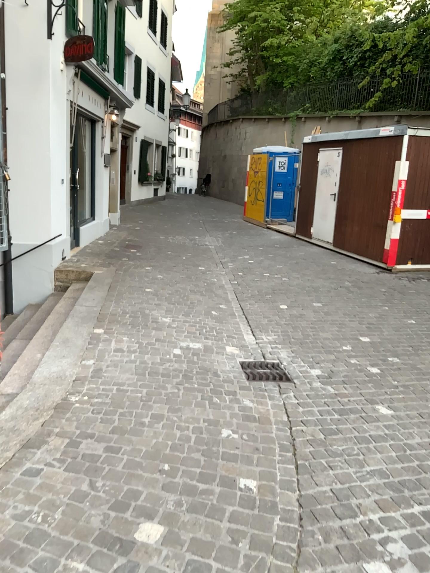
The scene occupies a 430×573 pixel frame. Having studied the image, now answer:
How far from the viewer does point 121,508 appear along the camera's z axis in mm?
2211

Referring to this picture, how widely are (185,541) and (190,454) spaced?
2.10ft

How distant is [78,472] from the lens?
95.3 inches

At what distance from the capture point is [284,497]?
7.91 ft

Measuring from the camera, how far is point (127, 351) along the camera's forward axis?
4070 millimetres

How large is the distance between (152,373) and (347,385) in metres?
1.54

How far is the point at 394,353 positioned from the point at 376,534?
258 centimetres

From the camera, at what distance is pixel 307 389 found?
370cm

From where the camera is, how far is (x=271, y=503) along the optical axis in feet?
7.73

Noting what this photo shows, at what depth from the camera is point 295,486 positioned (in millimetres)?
2508

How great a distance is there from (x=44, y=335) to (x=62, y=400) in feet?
4.80

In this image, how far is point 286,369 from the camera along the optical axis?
13.4ft

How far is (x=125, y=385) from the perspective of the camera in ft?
11.3

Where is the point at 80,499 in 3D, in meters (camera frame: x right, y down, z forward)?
(-0.63, 1.00, 2.24)

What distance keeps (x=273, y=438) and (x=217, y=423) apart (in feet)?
1.20

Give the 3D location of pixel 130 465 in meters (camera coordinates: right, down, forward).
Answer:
(-0.45, 0.95, 2.52)

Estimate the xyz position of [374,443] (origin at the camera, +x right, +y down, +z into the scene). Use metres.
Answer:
(0.97, 0.98, 2.96)
